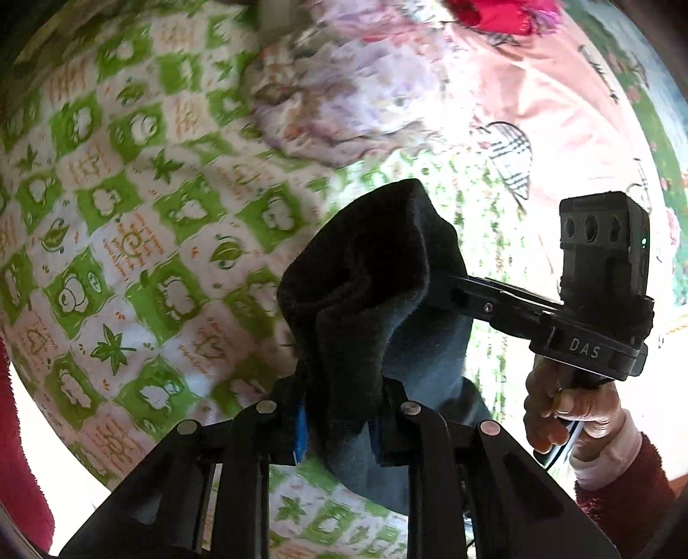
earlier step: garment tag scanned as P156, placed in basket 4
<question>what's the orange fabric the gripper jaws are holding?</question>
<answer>it's dark grey or black, not orange</answer>
<question>How far off is the point at (x=483, y=260) from whoever took this picture (centimeters)?</question>
<answer>From where the picture was taken, the point at (x=483, y=260) is about 36.5cm away.</answer>
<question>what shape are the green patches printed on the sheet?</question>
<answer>they're roughly square, laid out like a checkerboard.</answer>
<question>Depth to the point at (x=450, y=156), please. Measure in centimeters.</question>
<answer>In camera coordinates, the point at (x=450, y=156) has a depth of 36.8cm.</answer>
<question>depth check: the green-and-white patterned bedsheet @ (x=128, y=223) vs the point at (x=442, y=445), which is farther</question>
<answer>Between the point at (x=442, y=445) and the green-and-white patterned bedsheet @ (x=128, y=223), the one that lies farther from the camera is the green-and-white patterned bedsheet @ (x=128, y=223).</answer>
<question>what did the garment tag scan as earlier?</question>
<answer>the garment tag scanned as P156.</answer>
<question>What is the distance between the camera and the point at (x=239, y=370) (centimeters)?</question>
<answer>The depth of the point at (x=239, y=370) is 15.4cm.</answer>
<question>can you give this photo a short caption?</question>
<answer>a gripper folds a piece of fabric on a bed while a hand holds a second gripper nearby.</answer>
